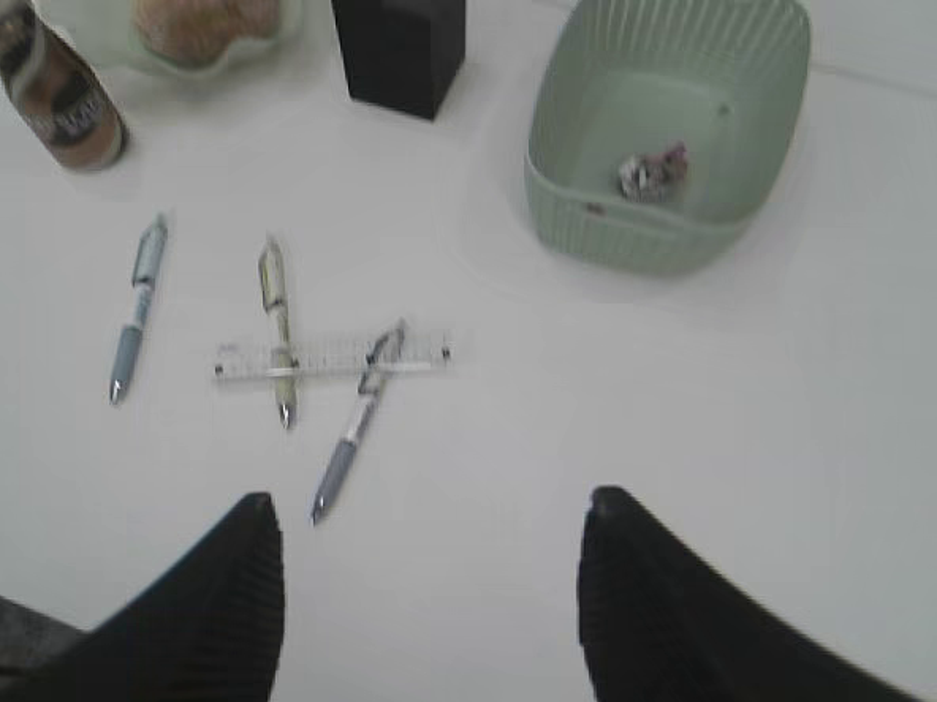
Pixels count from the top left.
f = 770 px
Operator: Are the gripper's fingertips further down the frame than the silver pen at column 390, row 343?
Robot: yes
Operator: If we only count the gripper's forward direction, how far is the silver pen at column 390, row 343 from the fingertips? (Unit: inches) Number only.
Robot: 14.7
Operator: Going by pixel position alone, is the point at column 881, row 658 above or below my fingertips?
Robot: below
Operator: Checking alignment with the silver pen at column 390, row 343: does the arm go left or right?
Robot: left
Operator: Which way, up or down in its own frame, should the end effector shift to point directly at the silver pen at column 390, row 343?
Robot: down
